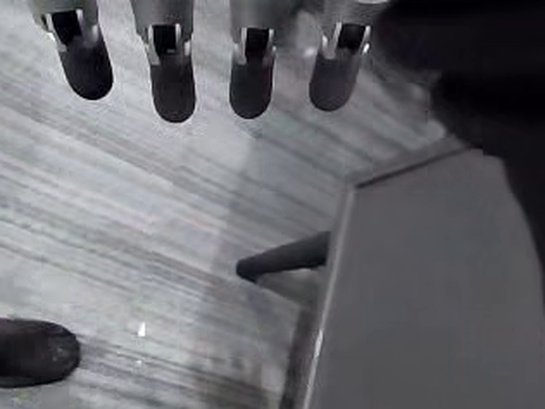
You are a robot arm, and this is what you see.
### How far off is the point at column 233, row 187 from whoever took this picture?
around 693 mm

### I want to know how far the point at column 492, row 313 is from the camera.
around 314 mm

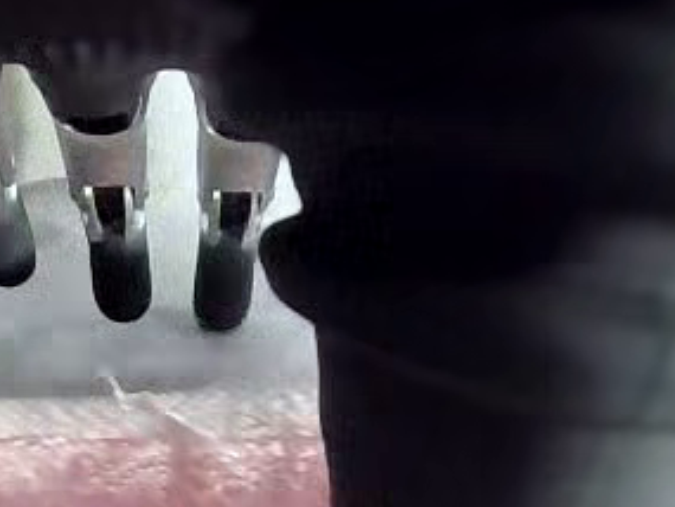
### How far off is the point at column 318, row 278 from whoever took this picture?
around 63 mm

### I want to know how far the point at column 590, row 228 is from the camera.
around 53 mm

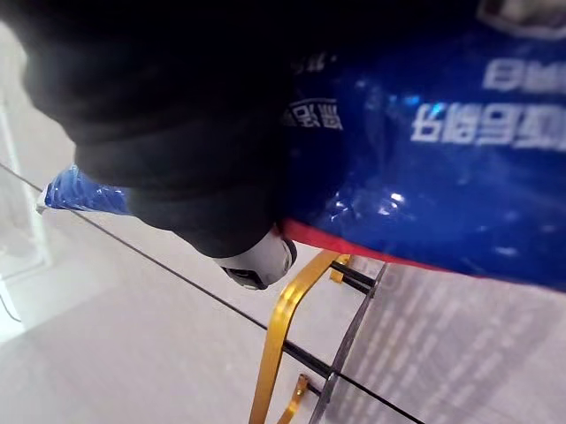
### How far off is the point at column 420, row 321 from whoever took this picture?
around 253 mm

### I want to know how far the point at column 386, row 398 is from the camera.
around 298 mm

